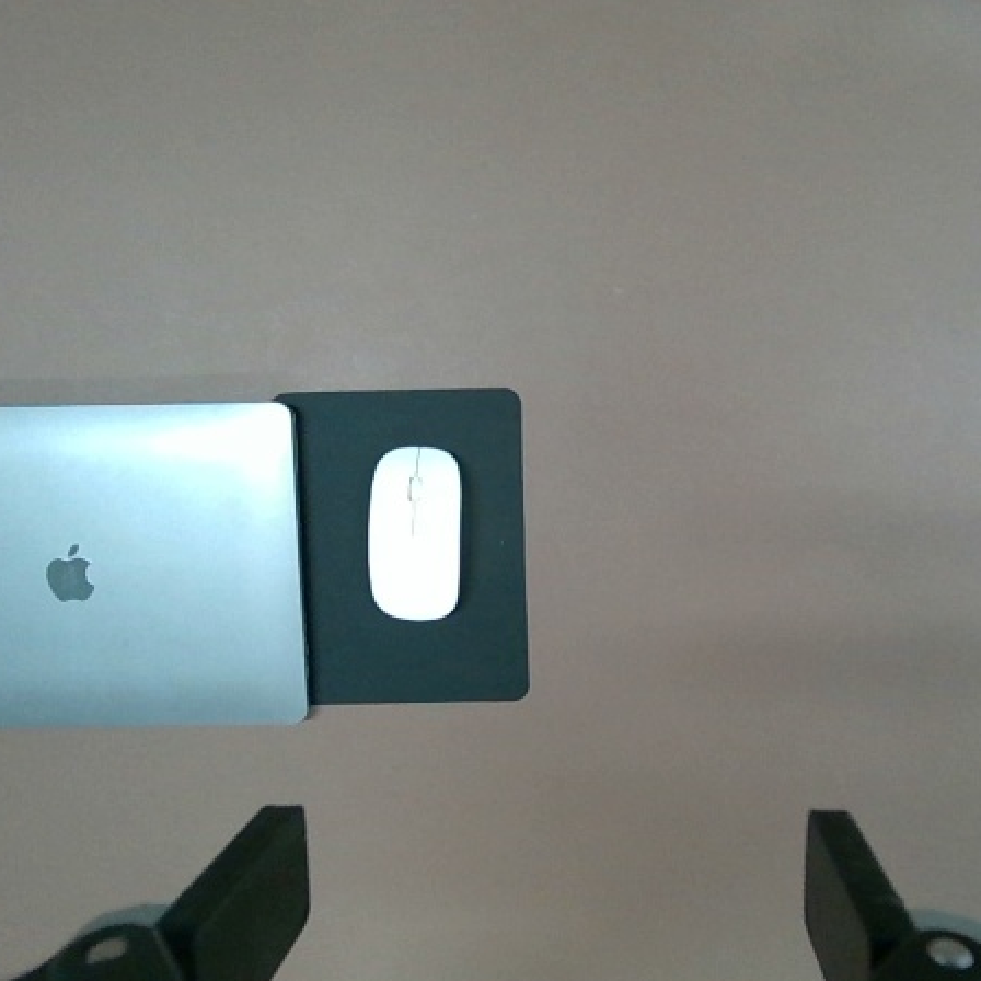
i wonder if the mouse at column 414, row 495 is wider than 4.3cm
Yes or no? yes
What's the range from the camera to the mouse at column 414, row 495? 54.5cm
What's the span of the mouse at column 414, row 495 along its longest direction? 11.2cm
